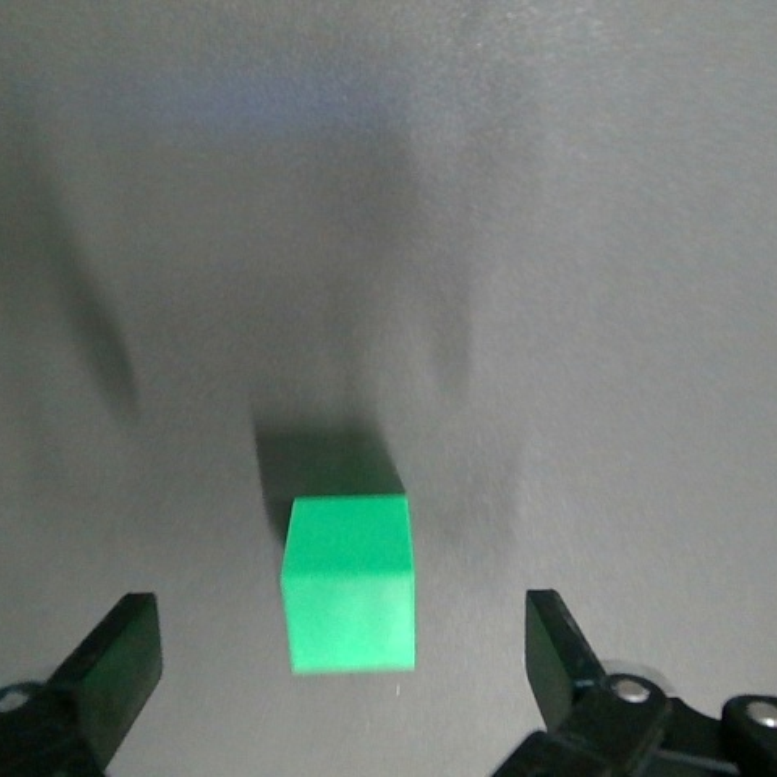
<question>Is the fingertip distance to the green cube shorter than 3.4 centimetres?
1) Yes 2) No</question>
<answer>1</answer>
